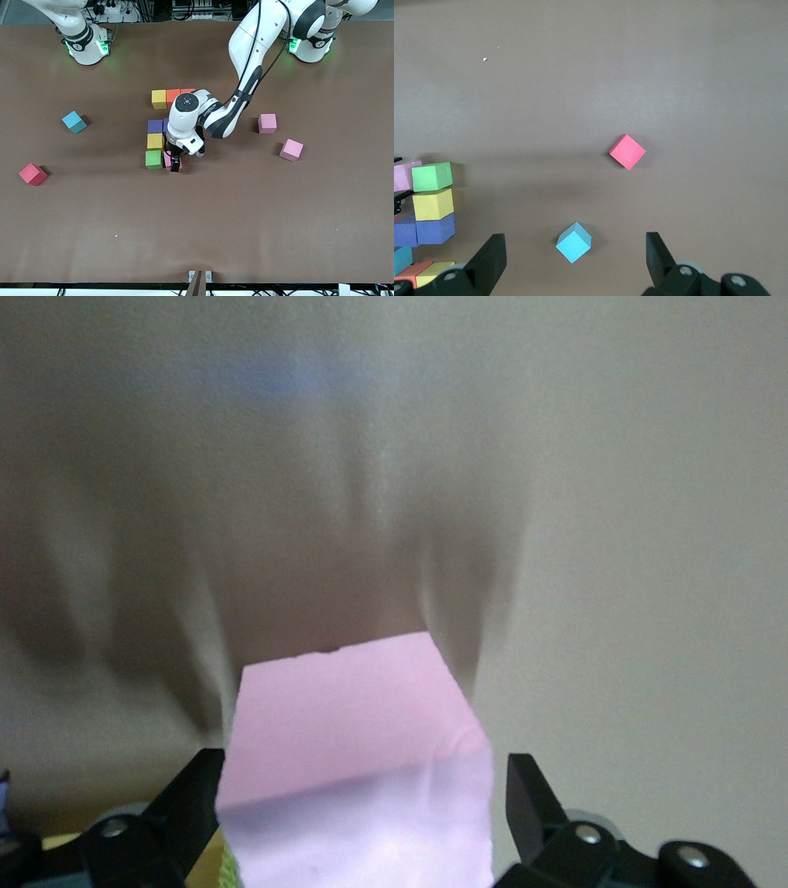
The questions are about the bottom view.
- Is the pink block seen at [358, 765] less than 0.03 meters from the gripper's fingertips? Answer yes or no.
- No.
